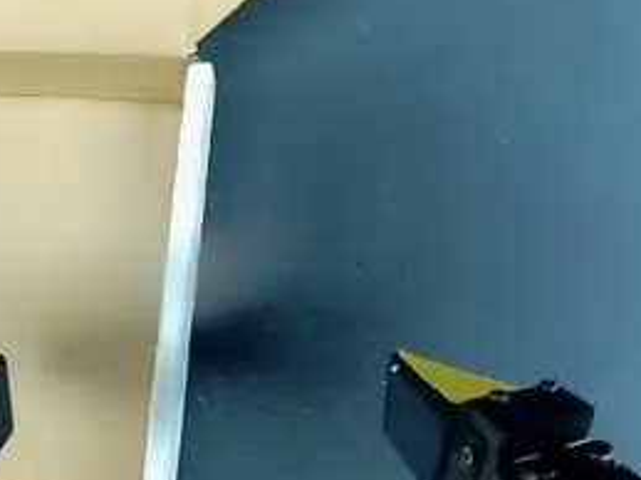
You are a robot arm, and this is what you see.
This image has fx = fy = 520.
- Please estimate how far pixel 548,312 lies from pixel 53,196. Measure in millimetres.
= 169
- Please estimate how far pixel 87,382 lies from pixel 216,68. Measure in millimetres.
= 104
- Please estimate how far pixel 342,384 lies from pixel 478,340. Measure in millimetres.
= 48
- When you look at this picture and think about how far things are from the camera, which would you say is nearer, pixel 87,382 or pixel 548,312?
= pixel 87,382
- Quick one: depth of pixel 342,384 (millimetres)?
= 160
